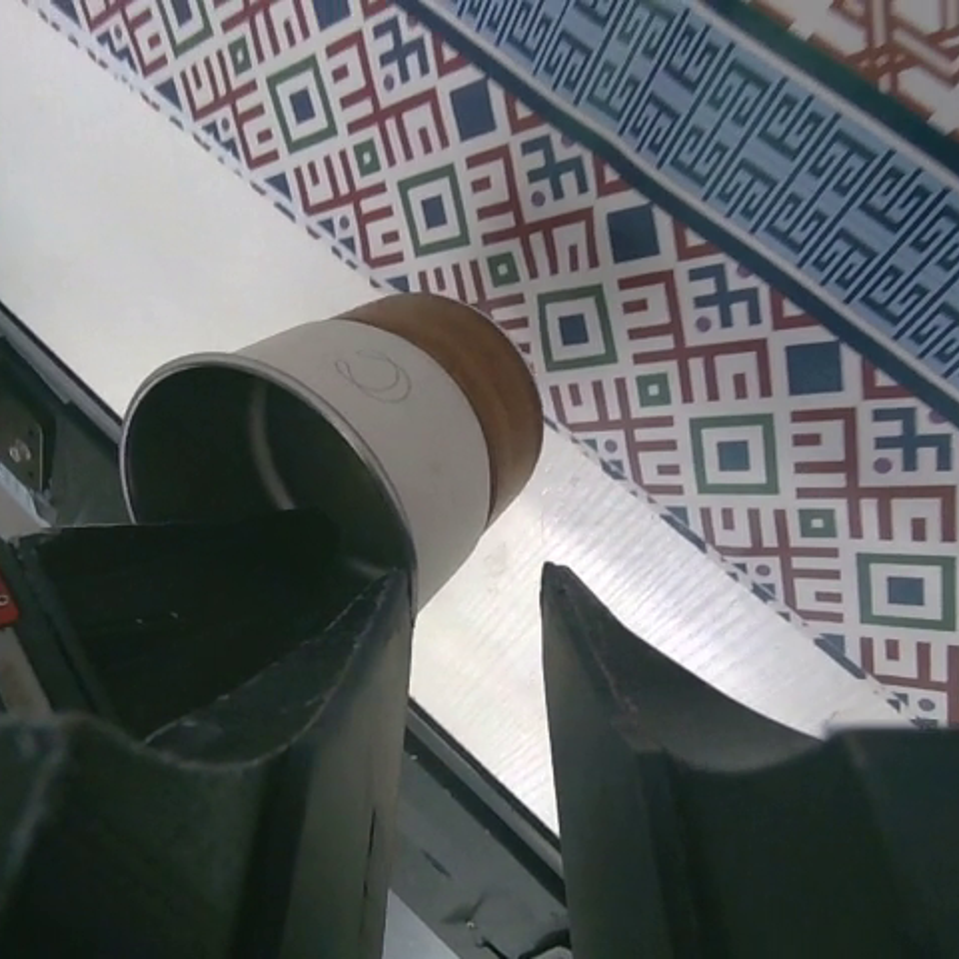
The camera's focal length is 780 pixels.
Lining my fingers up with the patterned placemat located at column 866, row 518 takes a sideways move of 10.9cm right.
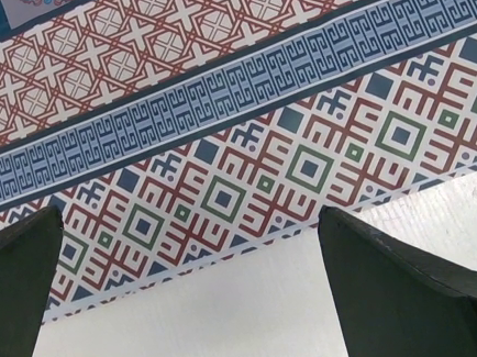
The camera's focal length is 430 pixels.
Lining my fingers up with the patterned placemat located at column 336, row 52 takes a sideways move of 9.8cm right.
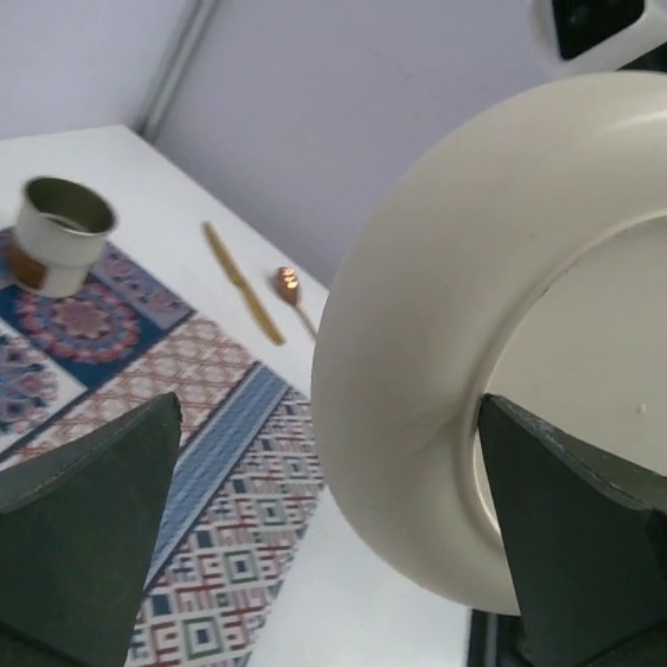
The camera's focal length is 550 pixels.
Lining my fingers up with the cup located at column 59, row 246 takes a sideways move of 22.6cm left.
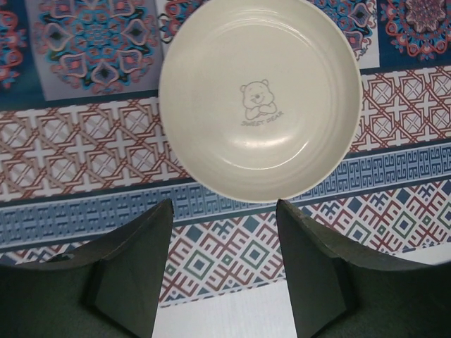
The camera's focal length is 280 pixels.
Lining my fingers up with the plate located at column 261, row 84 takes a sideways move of 3.6cm right.
